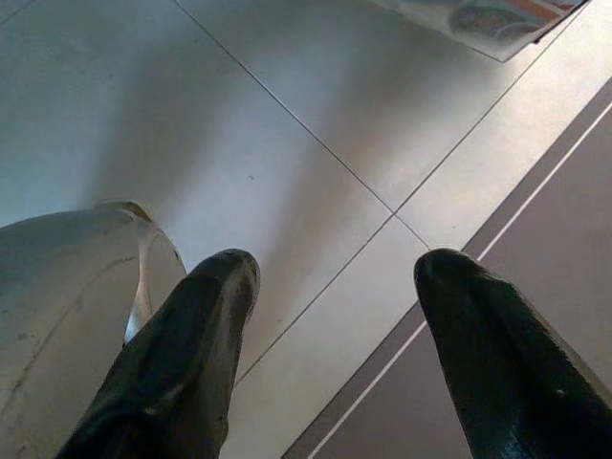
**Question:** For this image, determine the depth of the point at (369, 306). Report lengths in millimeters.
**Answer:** 563mm

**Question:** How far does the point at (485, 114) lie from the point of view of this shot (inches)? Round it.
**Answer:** 24in

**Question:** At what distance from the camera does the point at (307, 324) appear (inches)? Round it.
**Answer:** 22in

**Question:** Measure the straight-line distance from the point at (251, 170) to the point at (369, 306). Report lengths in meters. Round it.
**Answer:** 0.26m

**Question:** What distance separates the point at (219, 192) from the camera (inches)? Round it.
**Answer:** 22in

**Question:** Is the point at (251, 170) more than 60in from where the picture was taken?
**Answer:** no

